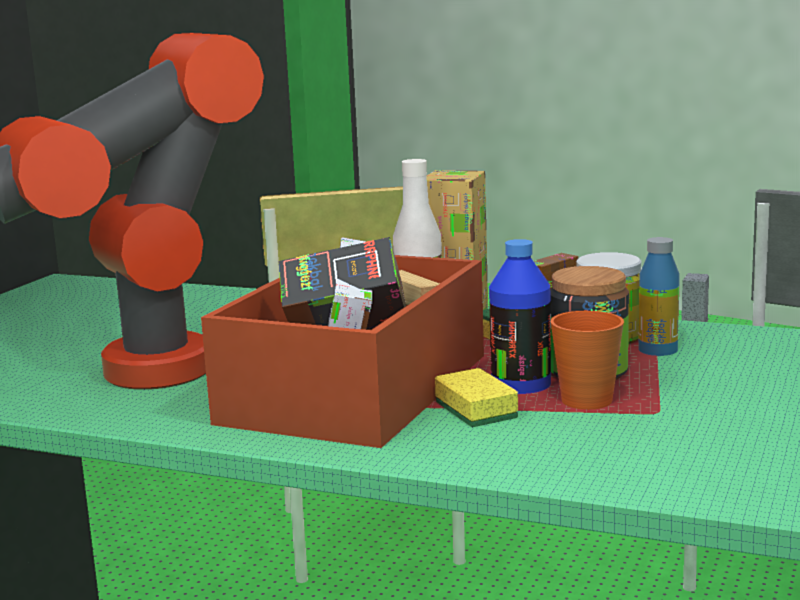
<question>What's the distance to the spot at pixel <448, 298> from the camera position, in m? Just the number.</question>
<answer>1.33</answer>
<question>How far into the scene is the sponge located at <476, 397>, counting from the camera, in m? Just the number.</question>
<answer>1.23</answer>
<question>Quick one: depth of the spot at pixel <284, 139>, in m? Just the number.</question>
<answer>5.16</answer>
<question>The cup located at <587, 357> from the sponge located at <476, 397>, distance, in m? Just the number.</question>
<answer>0.12</answer>
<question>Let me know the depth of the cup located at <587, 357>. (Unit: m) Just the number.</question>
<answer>1.24</answer>
